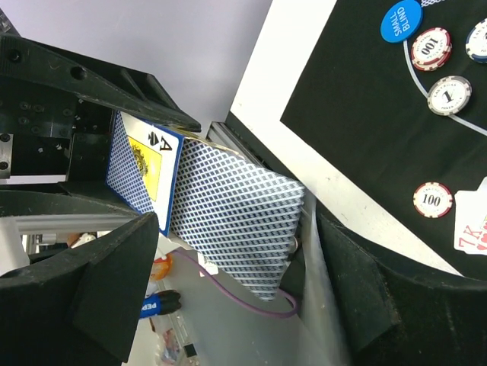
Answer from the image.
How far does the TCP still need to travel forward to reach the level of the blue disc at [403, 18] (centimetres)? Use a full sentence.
Along the tool axis, the blue disc at [403, 18] sits beyond the tool tip by 30.8 centimetres.
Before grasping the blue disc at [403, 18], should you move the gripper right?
yes
